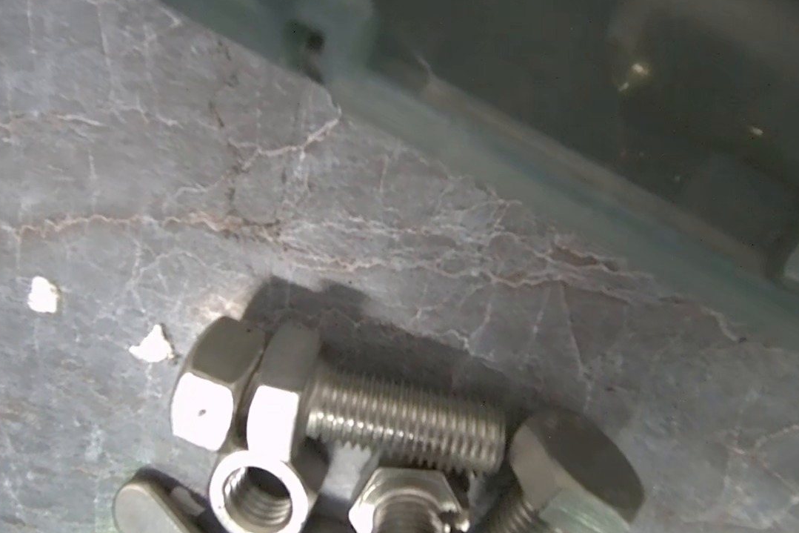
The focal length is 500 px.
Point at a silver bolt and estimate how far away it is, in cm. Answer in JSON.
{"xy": [574, 497], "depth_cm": 8.8}
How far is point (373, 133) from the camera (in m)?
0.102
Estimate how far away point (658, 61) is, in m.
0.089
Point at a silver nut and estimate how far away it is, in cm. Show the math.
Position in the image: (224, 356)
Edges: (181, 369), (245, 393)
Size in the image = sqrt((245 - 181)^2 + (393 - 369)^2) = 68 px
Physical size: about 1.3 cm
Distance = focal length * physical size / size in the image = 500 * 1.3 / 68 = 9.6 cm
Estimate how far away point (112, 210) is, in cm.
11.5
